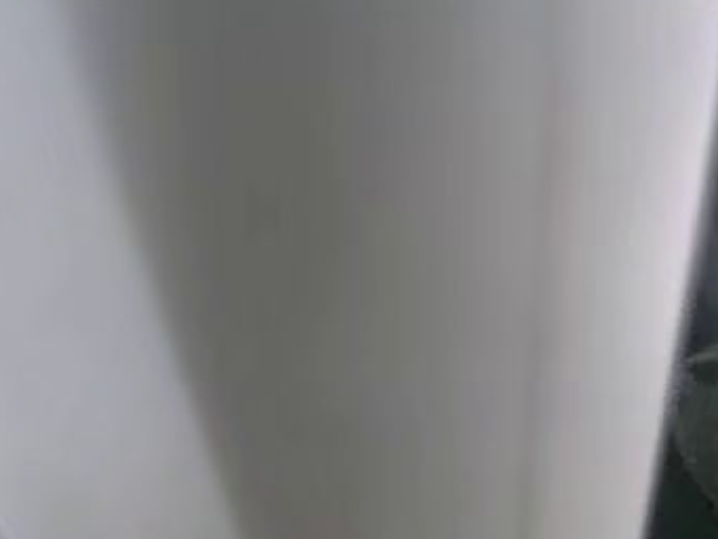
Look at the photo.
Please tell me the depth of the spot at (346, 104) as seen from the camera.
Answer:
2.0 inches
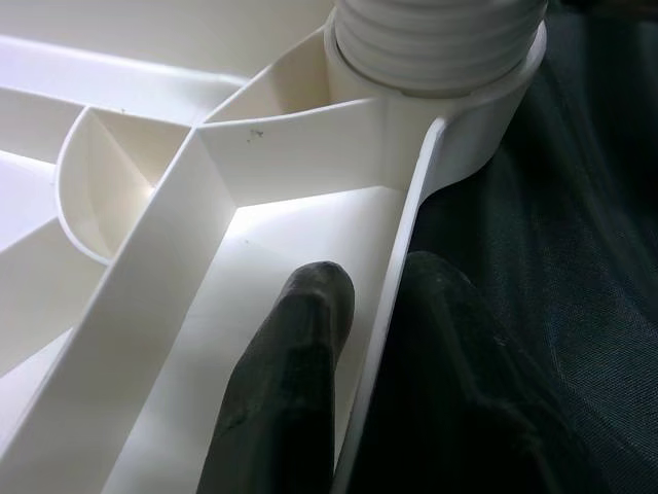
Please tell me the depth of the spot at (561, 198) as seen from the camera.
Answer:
5.2 inches
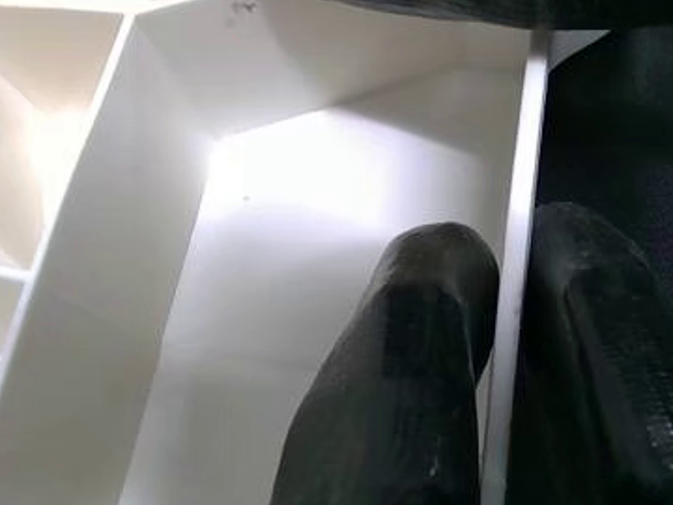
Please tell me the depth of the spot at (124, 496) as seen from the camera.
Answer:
5.6 inches
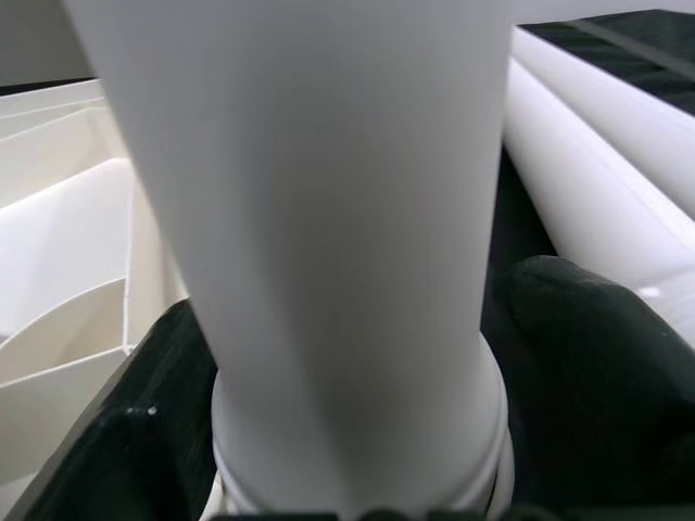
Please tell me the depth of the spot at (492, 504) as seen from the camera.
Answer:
2.7 inches
